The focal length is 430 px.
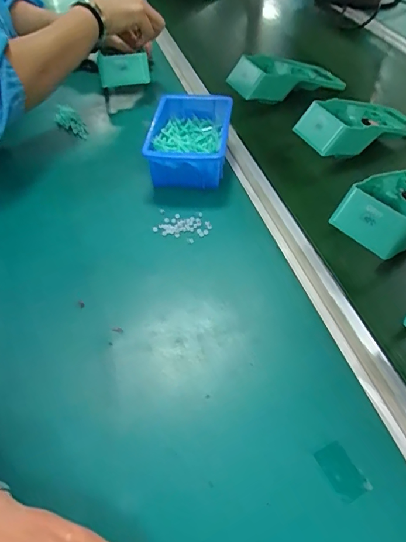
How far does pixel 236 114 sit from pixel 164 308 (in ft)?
1.267

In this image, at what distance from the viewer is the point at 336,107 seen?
0.617 metres

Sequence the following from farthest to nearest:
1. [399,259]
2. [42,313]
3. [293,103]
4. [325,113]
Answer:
[293,103] > [325,113] > [399,259] > [42,313]

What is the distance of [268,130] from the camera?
0.636m

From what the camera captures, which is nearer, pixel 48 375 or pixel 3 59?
pixel 48 375

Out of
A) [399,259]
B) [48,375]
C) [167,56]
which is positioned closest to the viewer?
[48,375]

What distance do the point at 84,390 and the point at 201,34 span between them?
1.117m

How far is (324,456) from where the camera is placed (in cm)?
32.5

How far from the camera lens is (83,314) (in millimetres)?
414

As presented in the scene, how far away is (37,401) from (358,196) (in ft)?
1.205

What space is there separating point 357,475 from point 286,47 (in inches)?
56.92

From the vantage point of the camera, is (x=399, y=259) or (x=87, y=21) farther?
(x=87, y=21)

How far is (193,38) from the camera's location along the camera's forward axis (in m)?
1.153

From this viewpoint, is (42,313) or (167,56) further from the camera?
(167,56)

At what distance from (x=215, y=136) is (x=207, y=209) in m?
0.108

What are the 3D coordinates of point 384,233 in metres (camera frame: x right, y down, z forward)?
(0.184, -0.038, 0.440)

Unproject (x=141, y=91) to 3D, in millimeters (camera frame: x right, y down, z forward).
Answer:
(-102, -299, 724)

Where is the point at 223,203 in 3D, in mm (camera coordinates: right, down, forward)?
(24, -80, 520)

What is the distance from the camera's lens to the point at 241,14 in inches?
52.72

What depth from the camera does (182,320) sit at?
1.340ft

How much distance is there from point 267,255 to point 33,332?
0.245 m

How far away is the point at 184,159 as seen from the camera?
1.676 ft

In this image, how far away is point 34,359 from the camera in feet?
1.253
